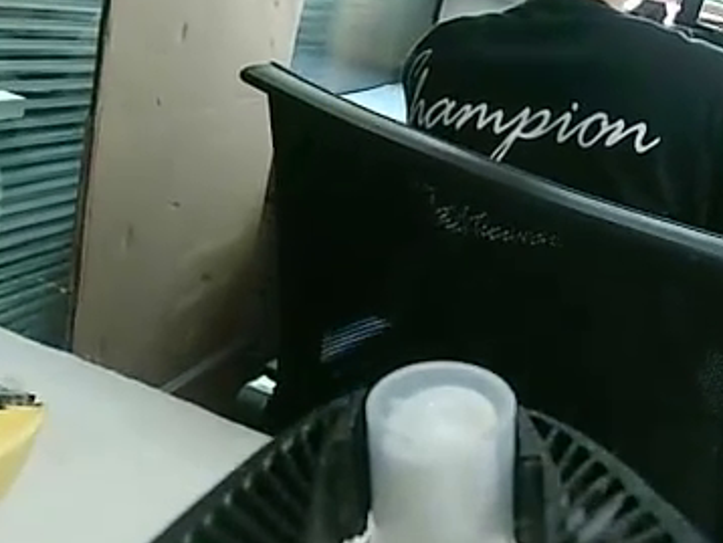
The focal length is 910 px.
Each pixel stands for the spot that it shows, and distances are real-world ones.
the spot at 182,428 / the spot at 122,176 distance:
1.00 m
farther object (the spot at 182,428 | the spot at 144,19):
the spot at 144,19
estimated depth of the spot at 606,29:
0.78 m
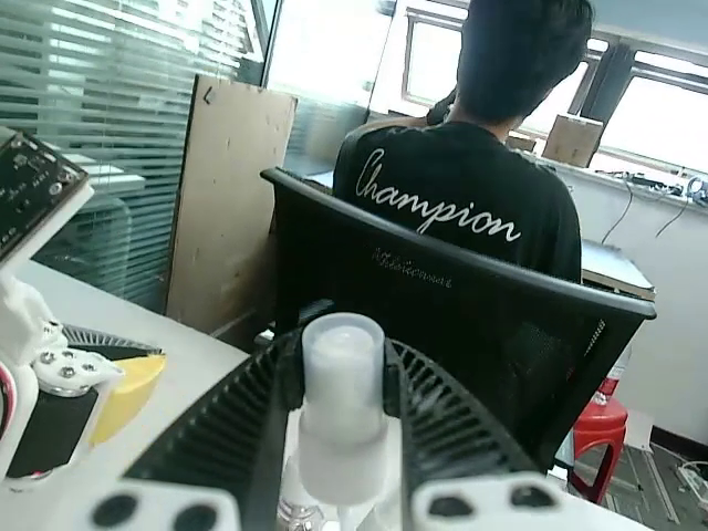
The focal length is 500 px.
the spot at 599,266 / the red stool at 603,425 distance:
0.49 m
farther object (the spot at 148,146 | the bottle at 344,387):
the spot at 148,146
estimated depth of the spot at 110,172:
1.19 m
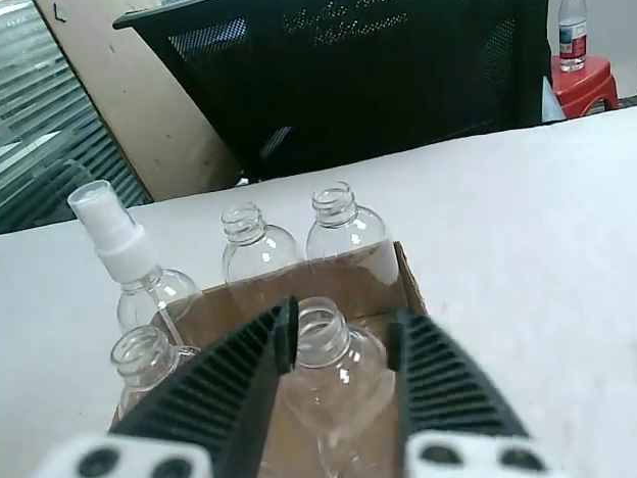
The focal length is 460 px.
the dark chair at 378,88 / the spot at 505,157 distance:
0.25 m
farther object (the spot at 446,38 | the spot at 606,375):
the spot at 446,38
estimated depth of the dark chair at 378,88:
0.62 m
